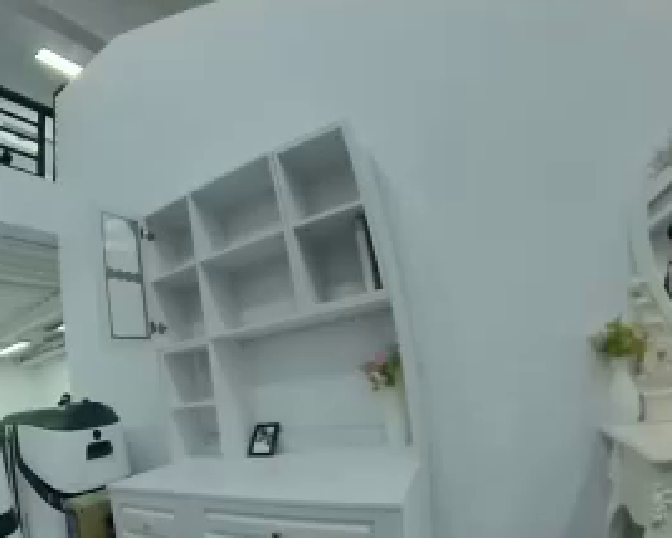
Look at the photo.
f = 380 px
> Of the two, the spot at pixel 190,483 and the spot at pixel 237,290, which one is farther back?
The spot at pixel 237,290
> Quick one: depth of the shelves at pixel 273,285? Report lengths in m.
1.65 m
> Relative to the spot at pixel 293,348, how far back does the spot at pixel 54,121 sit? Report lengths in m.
1.05 m
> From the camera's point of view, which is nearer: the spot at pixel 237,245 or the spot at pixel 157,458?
The spot at pixel 237,245
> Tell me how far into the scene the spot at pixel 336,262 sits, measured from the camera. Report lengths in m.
1.57 m
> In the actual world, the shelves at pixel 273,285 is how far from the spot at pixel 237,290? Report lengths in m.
0.18 m
